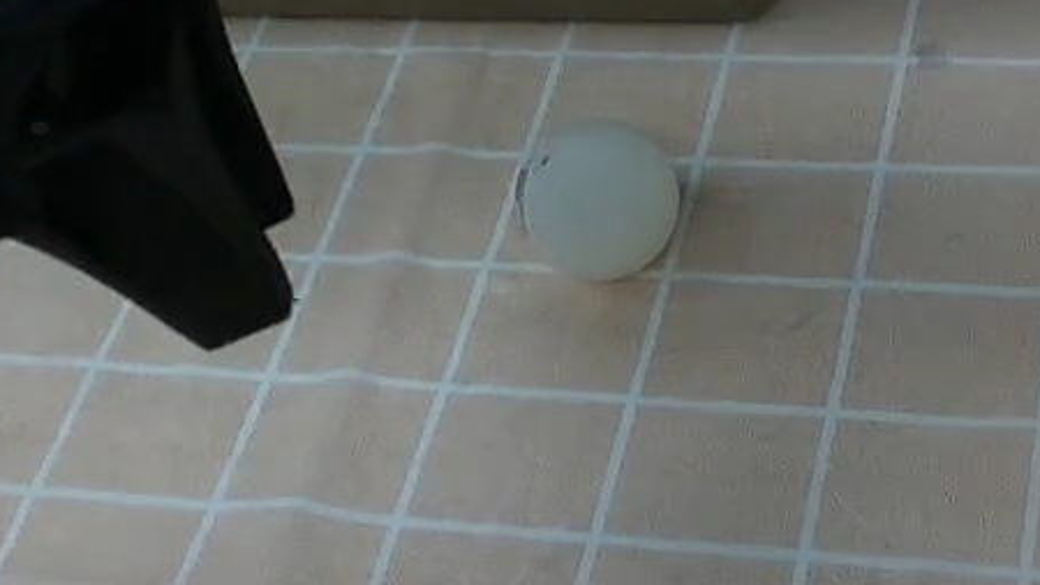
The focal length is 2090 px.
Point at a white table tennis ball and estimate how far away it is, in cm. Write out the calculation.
Position in the image: (597, 183)
Edge pixels: (521, 202), (680, 202)
Apparent span = 680 - 521 = 159 px
Real span ~ 3.9 cm
Distance = focal length * real span / apparent span = 2090 * 3.9 / 159 = 51.3 cm
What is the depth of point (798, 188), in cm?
53.2
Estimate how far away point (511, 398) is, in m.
0.506
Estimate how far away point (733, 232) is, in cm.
52.7
